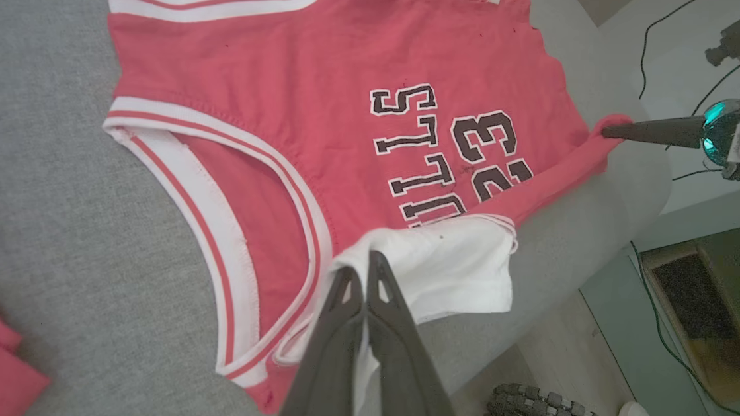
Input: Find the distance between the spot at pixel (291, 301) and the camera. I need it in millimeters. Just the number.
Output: 180
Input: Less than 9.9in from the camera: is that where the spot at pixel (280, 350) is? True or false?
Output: True.
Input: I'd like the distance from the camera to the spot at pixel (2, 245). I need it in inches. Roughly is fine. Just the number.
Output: 5
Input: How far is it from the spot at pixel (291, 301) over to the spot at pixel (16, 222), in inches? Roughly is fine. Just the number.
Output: 5
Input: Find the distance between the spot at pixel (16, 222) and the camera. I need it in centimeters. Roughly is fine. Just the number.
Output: 13
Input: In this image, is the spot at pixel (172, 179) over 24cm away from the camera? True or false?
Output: False.
